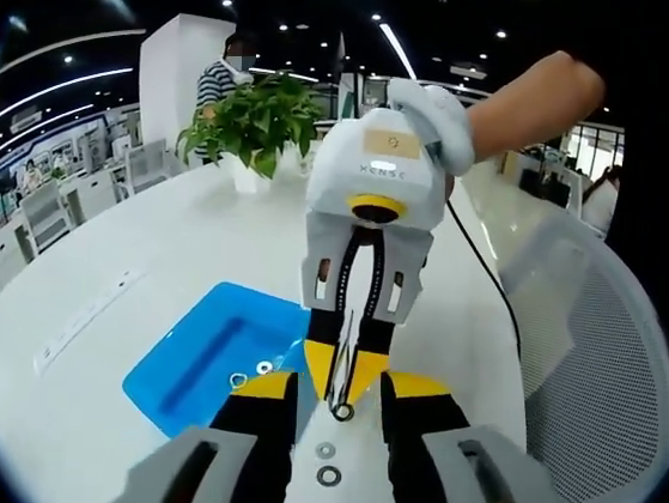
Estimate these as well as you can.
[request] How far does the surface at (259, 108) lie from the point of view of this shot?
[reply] 50.4 cm.
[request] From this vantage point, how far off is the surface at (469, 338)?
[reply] 26.1 cm.
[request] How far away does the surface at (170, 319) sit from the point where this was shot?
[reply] 27.4 cm.
